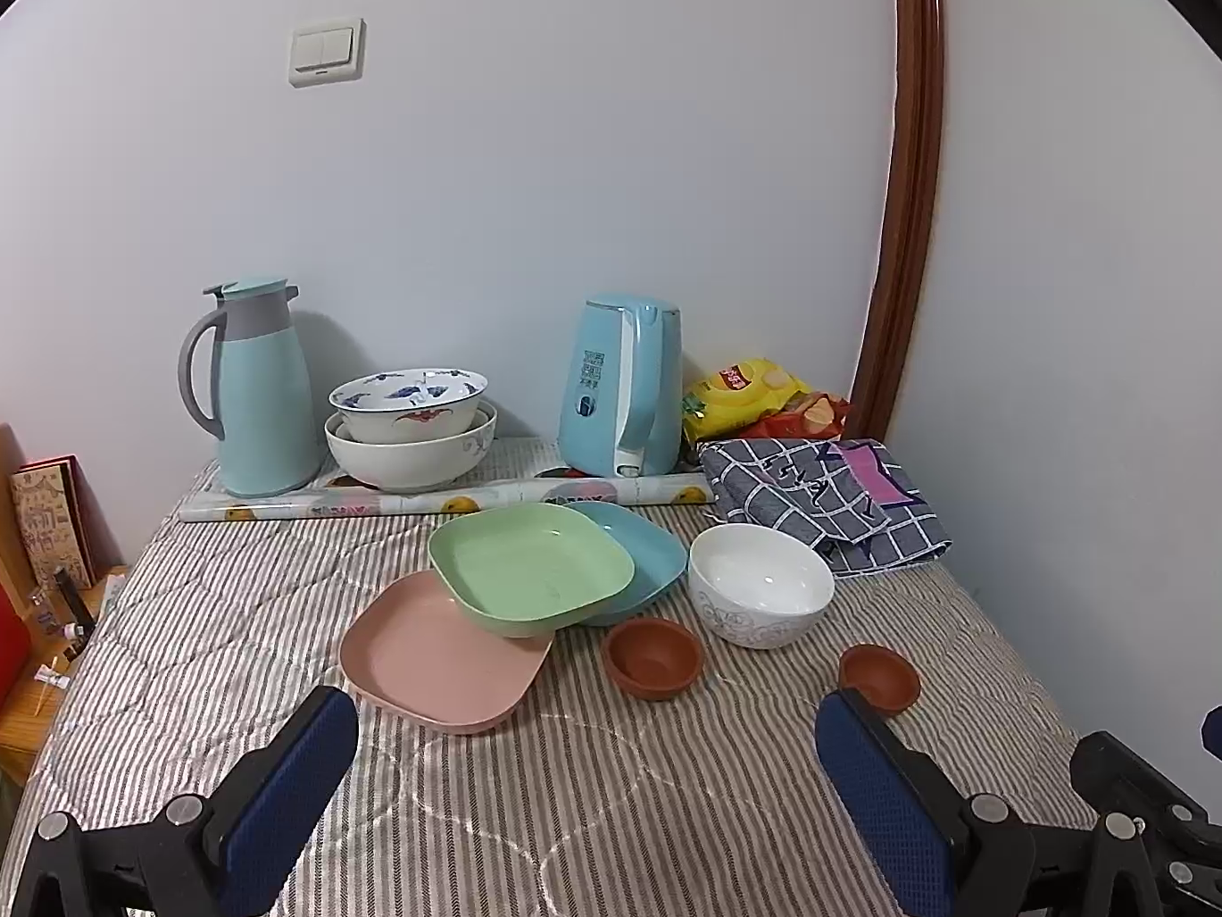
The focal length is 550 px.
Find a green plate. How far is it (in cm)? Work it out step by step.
Location: (531, 571)
Edges: (448, 589), (623, 545)
Size in the image = sqrt((623 - 448)**2 + (589 - 545)**2) = 180 px
True size ~ 13.9 cm
Distance = focal length * true size / size in the image = 550 * 13.9 / 180 = 42.5 cm
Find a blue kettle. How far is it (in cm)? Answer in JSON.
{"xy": [625, 397], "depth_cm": 55.1}
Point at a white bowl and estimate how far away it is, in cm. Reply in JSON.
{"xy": [760, 585], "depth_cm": 45.5}
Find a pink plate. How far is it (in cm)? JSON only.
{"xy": [442, 656], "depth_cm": 38.5}
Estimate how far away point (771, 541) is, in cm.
46.3
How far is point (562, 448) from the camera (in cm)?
63.9
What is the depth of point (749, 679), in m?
0.393
